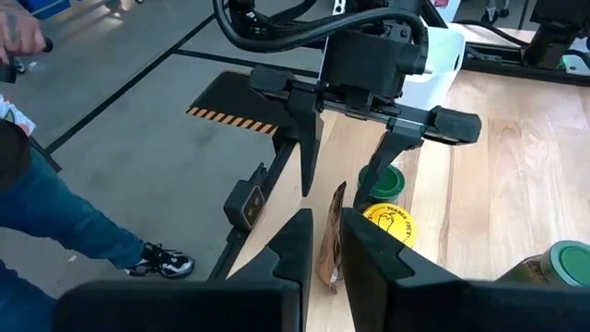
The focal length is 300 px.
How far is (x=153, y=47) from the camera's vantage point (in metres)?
2.353

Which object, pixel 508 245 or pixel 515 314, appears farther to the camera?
pixel 508 245

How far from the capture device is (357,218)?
0.095 meters

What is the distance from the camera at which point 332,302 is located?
0.323 meters

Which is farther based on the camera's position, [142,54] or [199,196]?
[142,54]

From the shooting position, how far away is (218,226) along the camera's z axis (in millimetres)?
1302

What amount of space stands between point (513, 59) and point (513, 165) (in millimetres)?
265

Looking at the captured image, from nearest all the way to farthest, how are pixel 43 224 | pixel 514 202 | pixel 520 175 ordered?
pixel 514 202 < pixel 520 175 < pixel 43 224

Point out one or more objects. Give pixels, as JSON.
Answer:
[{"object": "upright brown packet", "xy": [329, 242]}]

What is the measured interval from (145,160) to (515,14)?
2888 mm

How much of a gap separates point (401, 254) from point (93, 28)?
3.397 meters

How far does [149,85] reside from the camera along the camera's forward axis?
202.7cm

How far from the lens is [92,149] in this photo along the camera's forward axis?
1.659m

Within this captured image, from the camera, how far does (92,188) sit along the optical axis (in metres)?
1.483

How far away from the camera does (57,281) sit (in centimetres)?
119.3

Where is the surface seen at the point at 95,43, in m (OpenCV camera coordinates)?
(-1.658, -1.025, 2.444)

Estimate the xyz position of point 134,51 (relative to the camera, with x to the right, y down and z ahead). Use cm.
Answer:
(-127.2, -91.6, 232.7)

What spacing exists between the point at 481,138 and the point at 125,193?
1.507 metres
